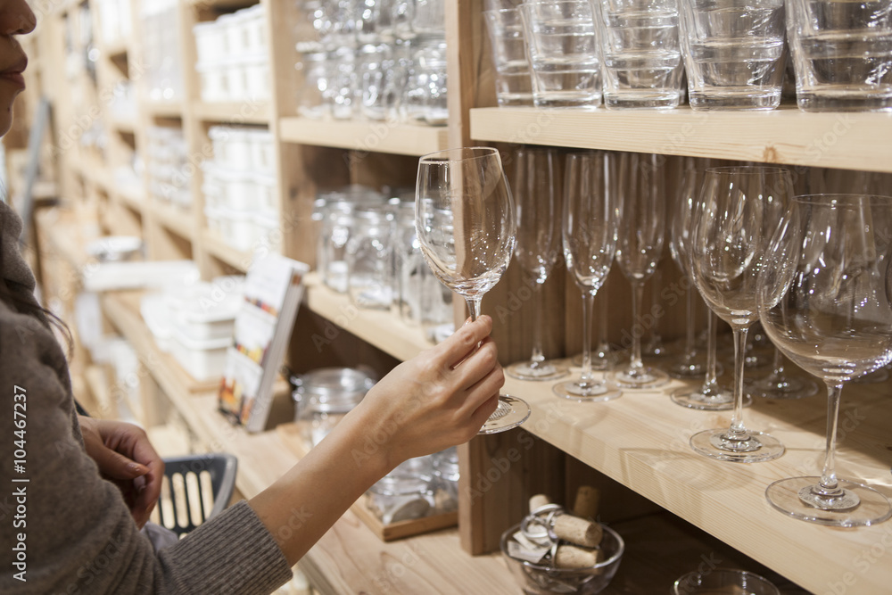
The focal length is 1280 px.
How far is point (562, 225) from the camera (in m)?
1.100
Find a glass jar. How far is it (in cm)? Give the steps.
Pixel: (408, 264)
Opposite edges: (405, 202), (411, 321)
Size in pixels = √((411 - 405)² + (321 - 202)²) = 119 px
Real size ≈ 12.3 cm
Depth = focal length × real size / size in pixels = 1280 × 12.3 / 119 = 132.3 cm
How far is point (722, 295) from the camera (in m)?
0.945
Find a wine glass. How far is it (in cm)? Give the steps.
Pixel: (733, 281)
Opposite edges: (733, 460), (739, 169)
Size in pixels = √((739 - 733)² + (460 - 169)²) = 291 px
Real size ≈ 21.2 cm
Depth = focal length × real size / size in pixels = 1280 × 21.2 / 291 = 93.3 cm
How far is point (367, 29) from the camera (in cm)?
137.9
